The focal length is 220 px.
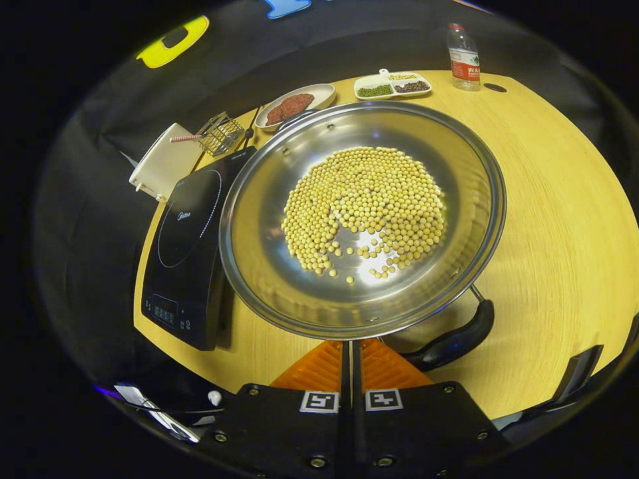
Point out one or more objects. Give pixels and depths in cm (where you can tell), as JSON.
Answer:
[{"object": "bottle", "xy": [464, 56]}, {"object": "wire basket", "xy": [219, 133]}, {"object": "cooktop", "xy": [189, 246], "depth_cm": 29.5}, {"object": "pot", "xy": [362, 216]}, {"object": "bench", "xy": [558, 219]}, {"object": "divided dish", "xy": [393, 85], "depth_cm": 32.7}]

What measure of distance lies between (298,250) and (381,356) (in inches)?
5.83

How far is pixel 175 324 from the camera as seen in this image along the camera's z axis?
252mm

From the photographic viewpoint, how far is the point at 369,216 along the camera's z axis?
20.5 cm

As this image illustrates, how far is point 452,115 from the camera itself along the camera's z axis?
253 mm

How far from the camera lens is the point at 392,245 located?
0.611ft

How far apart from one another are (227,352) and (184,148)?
1.929ft

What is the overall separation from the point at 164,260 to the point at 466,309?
1.504ft

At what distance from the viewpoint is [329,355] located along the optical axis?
10.5cm

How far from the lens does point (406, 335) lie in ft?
0.564

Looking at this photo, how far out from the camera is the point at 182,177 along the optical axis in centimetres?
48.9

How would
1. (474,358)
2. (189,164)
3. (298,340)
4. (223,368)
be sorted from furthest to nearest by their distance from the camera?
(189,164) → (223,368) → (298,340) → (474,358)

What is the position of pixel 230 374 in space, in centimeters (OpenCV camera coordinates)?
(-14.5, 22.8, 24.5)

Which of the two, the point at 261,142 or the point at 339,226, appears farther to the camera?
the point at 261,142

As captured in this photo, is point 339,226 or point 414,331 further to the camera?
point 339,226

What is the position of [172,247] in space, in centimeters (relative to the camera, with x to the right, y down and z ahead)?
(-26.7, 1.3, 32.0)

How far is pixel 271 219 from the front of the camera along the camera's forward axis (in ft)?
0.788

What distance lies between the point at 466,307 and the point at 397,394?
14.5cm
